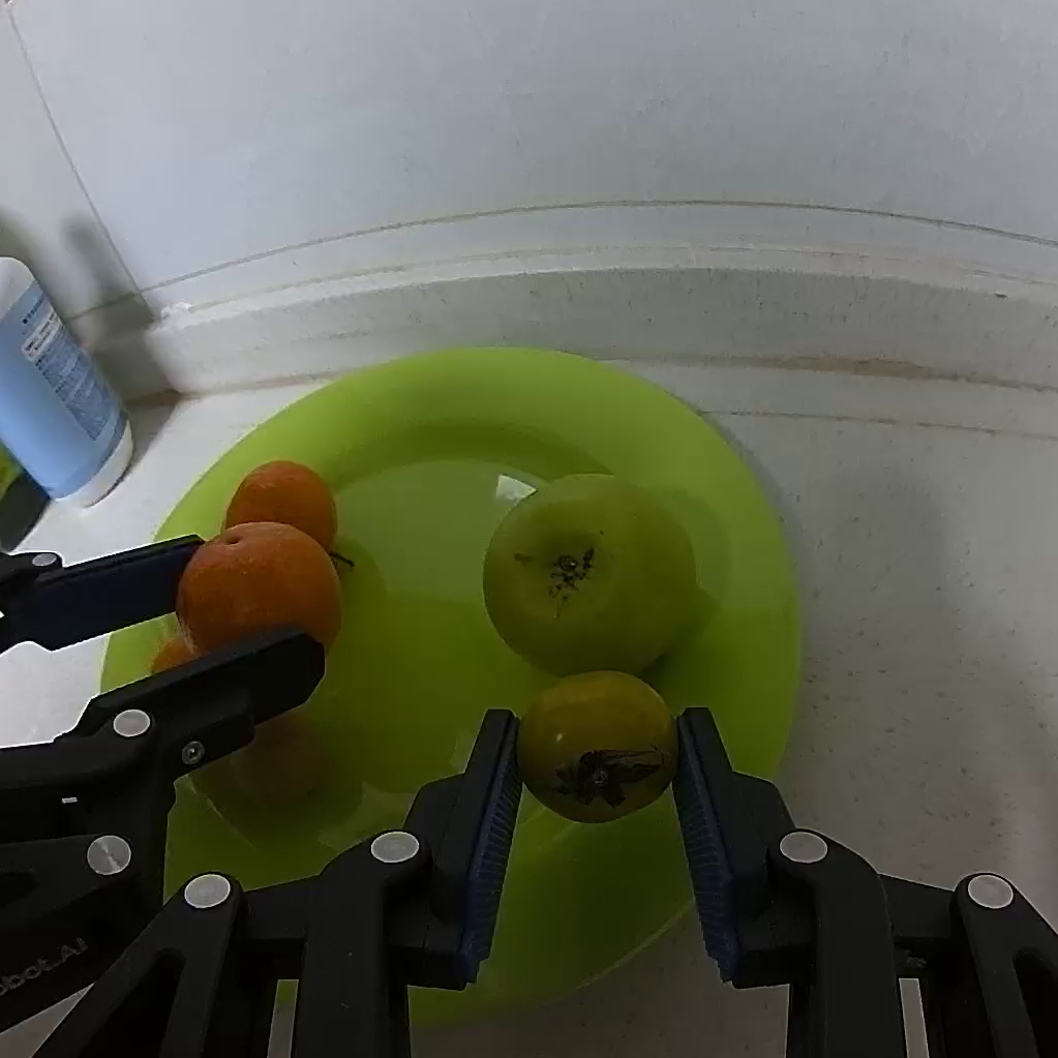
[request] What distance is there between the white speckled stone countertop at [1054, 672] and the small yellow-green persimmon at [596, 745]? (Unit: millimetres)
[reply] Straight line: 145 millimetres.
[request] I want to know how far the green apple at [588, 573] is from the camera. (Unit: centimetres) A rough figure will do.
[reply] Around 14 centimetres.
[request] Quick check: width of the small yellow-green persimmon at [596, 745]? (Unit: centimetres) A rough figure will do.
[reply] About 3 centimetres across.
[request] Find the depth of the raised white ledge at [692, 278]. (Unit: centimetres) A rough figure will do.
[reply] Estimated at 21 centimetres.
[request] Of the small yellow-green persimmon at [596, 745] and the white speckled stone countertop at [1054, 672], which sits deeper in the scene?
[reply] That's the white speckled stone countertop.
